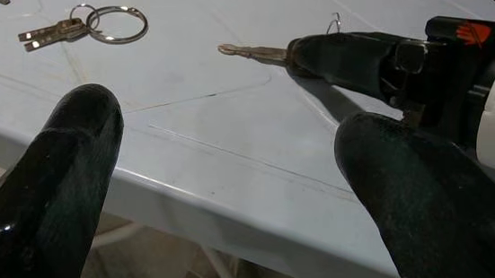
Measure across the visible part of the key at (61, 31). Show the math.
Physical span ≈ 3.7 cm
Edges: (27, 41), (85, 25)
Span in the image = √((85 − 27)² + (41 − 25)²) = 60 px
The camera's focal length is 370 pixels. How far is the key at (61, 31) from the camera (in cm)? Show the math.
Distance = focal length × physical span / span in the image = 370 × 3.7 / 60 = 22.8 cm
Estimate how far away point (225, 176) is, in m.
0.176
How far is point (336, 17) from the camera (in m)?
0.291
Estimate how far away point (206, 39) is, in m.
0.250
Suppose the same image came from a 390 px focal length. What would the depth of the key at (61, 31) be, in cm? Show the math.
Distance = focal length × physical span / span in the image = 390 × 3.7 / 60 = 24.1 cm
